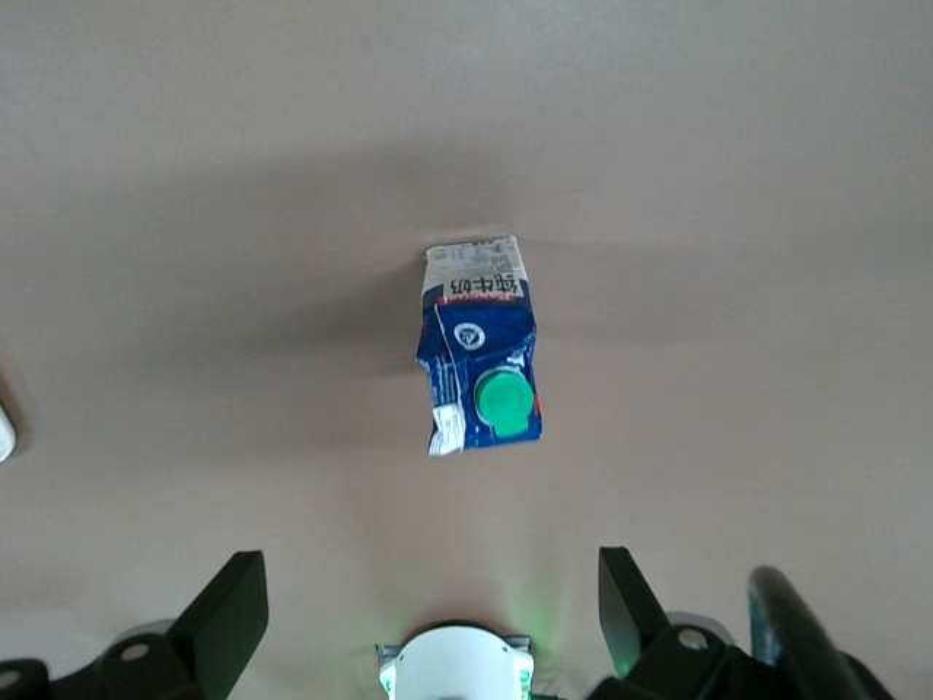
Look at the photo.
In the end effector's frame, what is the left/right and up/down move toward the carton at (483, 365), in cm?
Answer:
1.9 centimeters right and 3.6 centimeters up.
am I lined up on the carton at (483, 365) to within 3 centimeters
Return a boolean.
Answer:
False
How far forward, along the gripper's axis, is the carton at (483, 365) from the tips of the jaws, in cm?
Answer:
14.9 centimeters.
